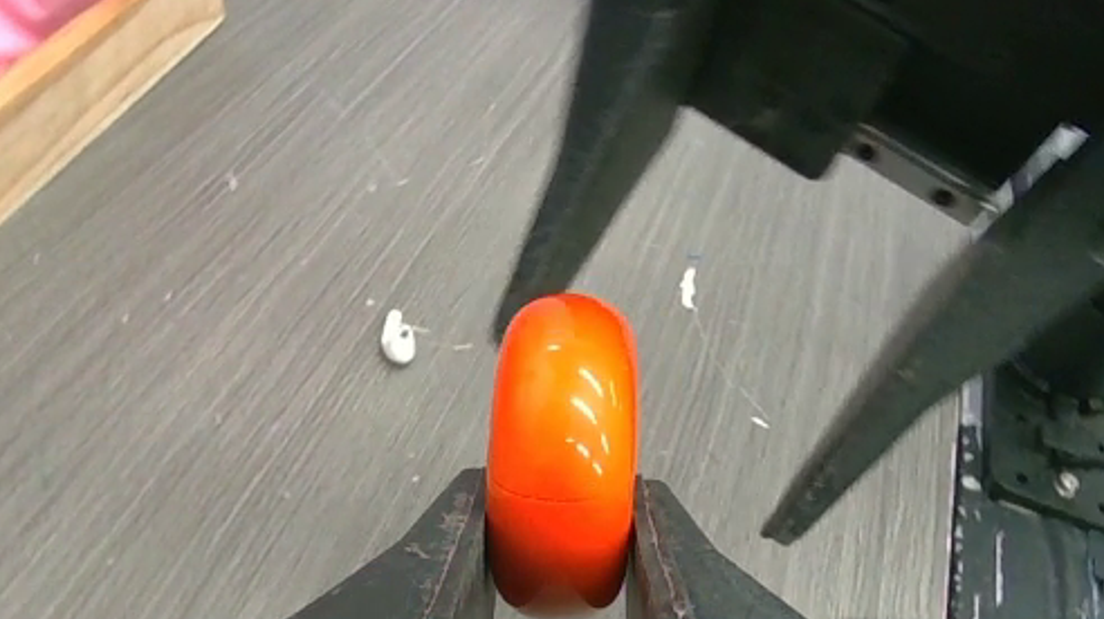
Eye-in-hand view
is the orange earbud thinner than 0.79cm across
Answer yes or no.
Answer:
no
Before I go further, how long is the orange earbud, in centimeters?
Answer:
~4.6cm
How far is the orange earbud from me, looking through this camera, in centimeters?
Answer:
~11.2cm
